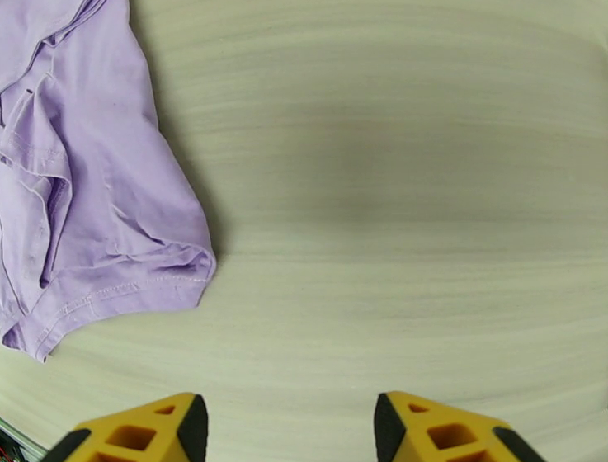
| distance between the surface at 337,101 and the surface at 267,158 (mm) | 51 |
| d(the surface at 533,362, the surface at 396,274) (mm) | 115 |
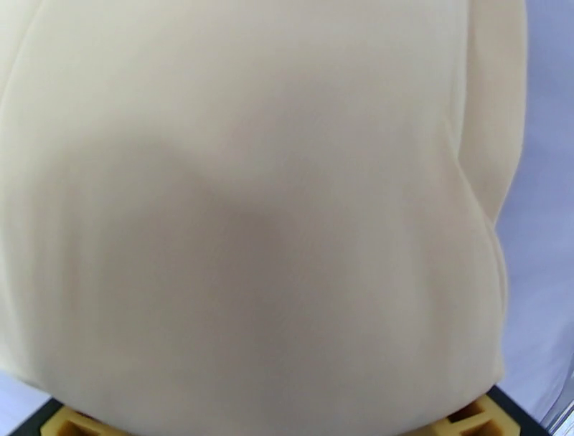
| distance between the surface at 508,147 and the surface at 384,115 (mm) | 49 |
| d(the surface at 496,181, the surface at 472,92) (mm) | 32 |
